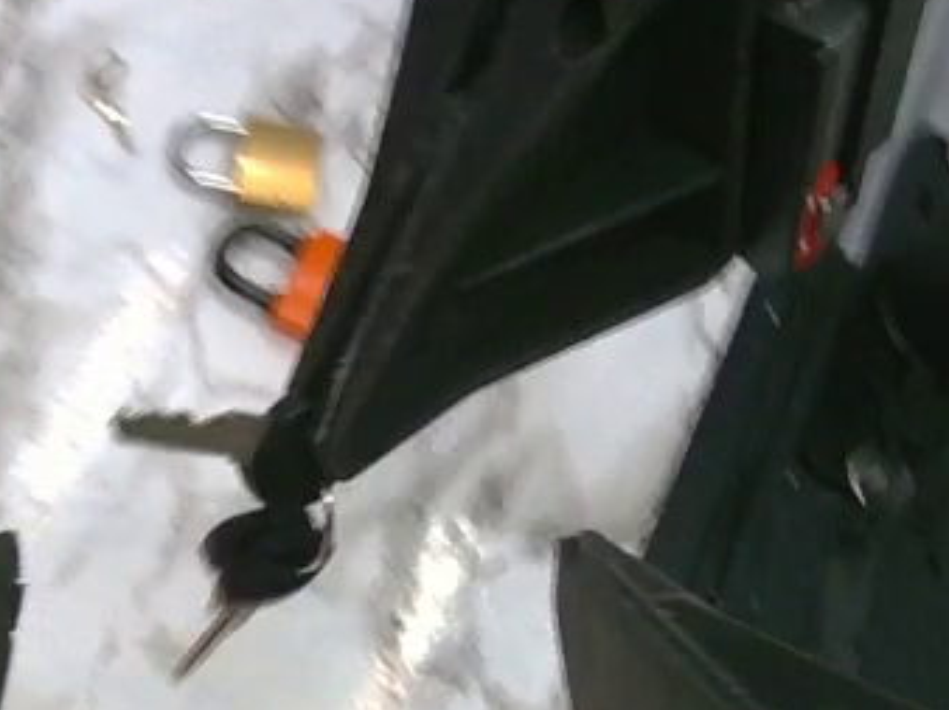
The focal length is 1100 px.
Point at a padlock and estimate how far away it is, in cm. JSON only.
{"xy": [276, 155], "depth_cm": 42.3}
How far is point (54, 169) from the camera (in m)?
0.410
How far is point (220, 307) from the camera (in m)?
0.412
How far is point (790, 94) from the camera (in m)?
0.159
